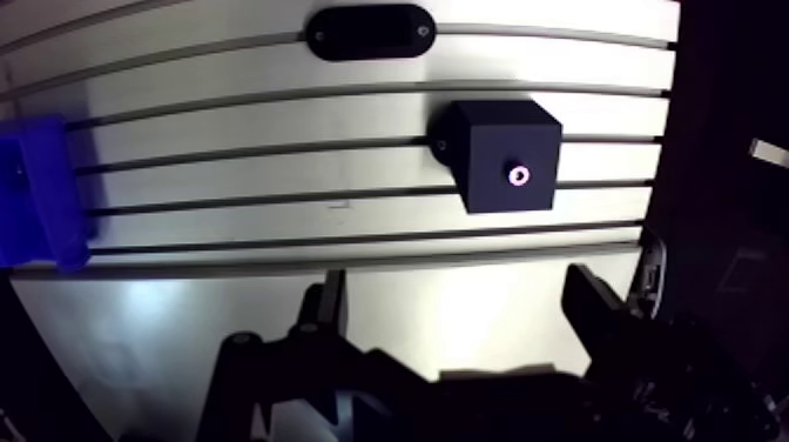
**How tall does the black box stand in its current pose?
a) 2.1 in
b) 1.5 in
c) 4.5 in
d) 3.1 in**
d)

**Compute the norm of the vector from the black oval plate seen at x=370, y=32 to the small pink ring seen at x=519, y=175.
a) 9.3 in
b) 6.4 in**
b)

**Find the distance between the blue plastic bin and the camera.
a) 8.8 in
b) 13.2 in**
b)

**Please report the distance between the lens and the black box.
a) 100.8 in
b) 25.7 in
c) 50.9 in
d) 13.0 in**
d)

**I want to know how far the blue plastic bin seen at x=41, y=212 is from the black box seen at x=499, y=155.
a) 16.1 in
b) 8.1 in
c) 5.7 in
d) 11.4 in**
a)

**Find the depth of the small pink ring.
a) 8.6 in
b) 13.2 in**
b)

